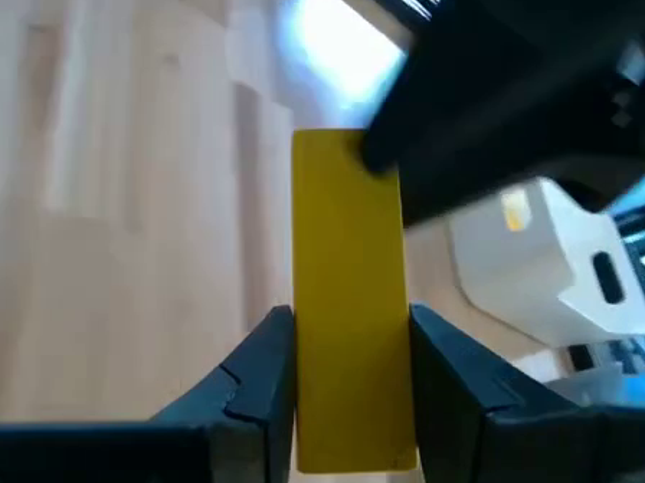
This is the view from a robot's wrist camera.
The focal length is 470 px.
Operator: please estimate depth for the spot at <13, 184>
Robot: 15.2 centimeters
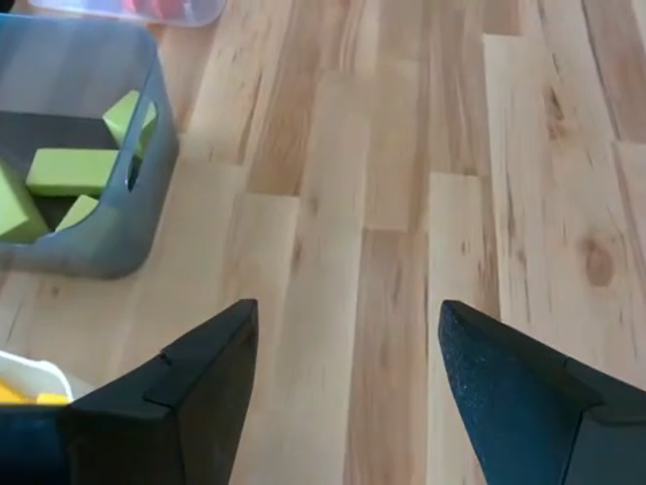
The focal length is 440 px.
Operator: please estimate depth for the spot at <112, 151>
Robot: 29.1 centimeters
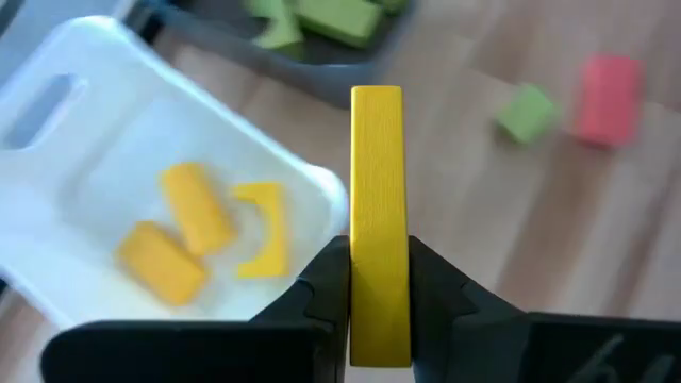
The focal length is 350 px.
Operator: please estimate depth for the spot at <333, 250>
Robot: 9.2 centimeters
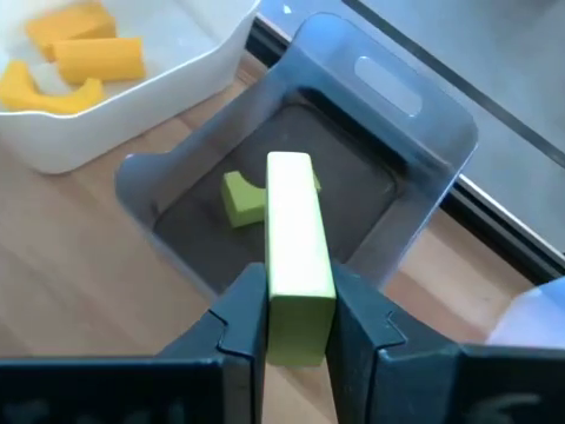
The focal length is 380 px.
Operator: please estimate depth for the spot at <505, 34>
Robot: 195.2 centimeters
